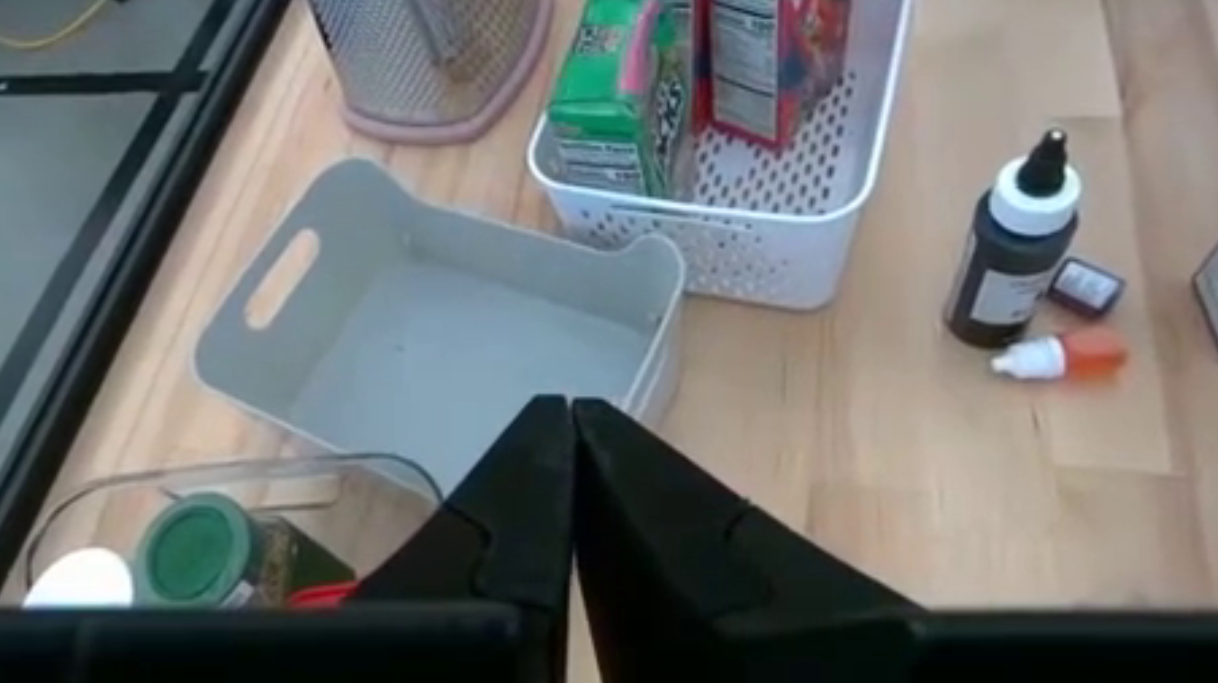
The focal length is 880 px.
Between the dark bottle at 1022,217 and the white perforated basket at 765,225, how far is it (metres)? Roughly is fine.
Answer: About 0.09 metres, straight-line.
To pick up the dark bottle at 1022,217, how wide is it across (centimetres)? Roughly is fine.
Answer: Roughly 4 centimetres.
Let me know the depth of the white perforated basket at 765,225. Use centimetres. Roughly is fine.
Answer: Approximately 36 centimetres.
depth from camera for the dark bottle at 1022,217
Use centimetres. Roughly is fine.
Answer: 32 centimetres from the camera.
